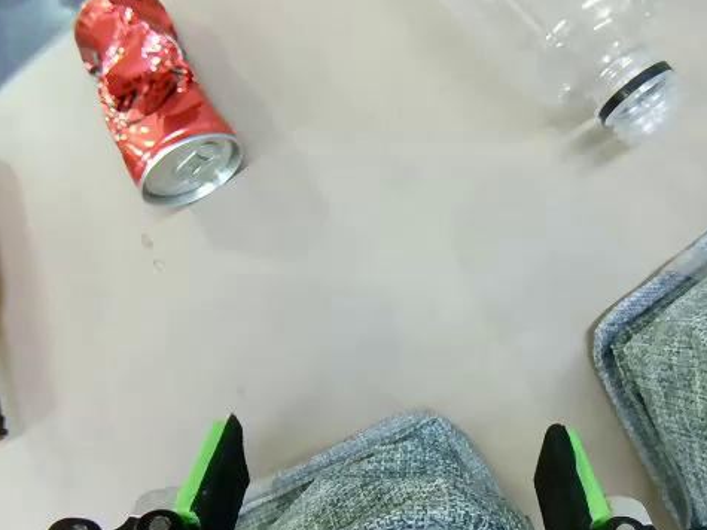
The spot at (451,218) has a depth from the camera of 26.3 centimetres.
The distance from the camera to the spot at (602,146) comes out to 25.7 centimetres.
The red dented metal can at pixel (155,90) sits 25.9 centimetres from the camera.
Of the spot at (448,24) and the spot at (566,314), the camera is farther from the spot at (448,24).
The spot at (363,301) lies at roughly 26.2 centimetres from the camera.
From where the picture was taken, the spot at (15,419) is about 28.4 centimetres away.
